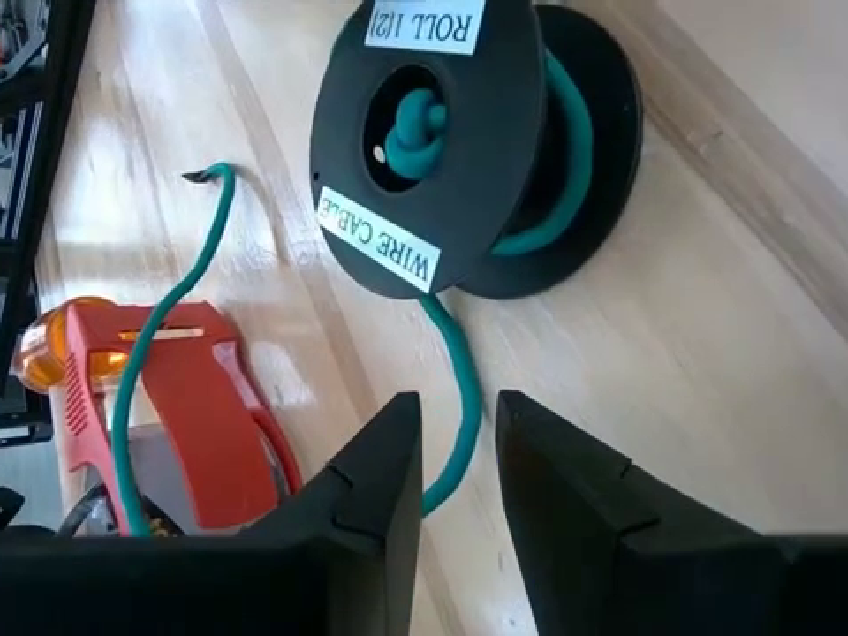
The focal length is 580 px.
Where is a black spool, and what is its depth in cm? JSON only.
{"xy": [488, 191], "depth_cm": 10.2}
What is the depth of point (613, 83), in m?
0.12
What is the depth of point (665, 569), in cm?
5.4
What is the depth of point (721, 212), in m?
0.10
